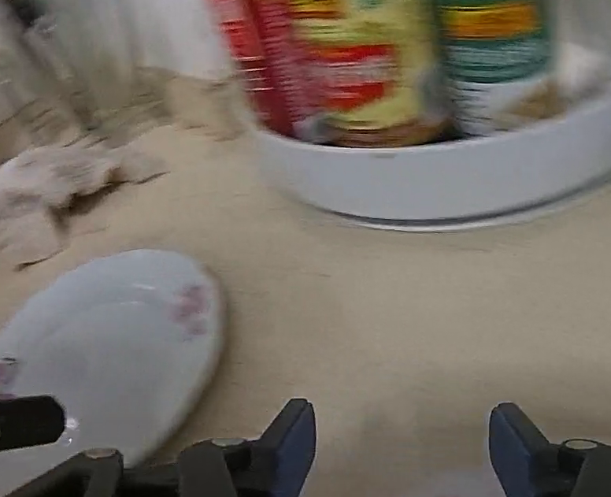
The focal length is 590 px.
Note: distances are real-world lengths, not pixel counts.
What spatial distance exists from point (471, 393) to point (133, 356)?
7.08 inches

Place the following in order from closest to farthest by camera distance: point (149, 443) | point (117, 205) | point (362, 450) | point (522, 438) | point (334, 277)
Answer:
point (522, 438) → point (362, 450) → point (149, 443) → point (334, 277) → point (117, 205)

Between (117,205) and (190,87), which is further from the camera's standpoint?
(190,87)

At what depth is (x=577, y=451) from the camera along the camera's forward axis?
0.282ft

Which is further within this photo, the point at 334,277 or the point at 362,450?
the point at 334,277

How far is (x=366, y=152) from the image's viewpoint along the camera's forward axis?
11.03 inches

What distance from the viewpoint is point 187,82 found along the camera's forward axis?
502mm

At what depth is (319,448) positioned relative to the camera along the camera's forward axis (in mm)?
230

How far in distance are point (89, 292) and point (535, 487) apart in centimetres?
31.9

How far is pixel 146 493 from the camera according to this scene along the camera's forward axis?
88 millimetres

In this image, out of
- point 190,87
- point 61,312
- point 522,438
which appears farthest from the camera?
point 190,87

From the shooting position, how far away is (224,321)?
308 mm

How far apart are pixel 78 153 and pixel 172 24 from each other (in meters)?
0.13

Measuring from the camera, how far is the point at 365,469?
0.21m

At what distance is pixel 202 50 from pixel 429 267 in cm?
28.5

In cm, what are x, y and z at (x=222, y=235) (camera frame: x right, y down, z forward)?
(-5.3, -0.9, 37.1)

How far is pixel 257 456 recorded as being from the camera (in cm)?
10.0

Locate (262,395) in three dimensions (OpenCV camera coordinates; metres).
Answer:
(-0.021, 0.066, 0.261)

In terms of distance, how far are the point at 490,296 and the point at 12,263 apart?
14.72 inches

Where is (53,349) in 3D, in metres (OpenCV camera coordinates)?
(-0.157, 0.059, 0.335)

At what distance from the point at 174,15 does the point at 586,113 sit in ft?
1.14

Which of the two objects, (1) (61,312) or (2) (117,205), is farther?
(2) (117,205)

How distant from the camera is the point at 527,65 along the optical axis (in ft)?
0.84
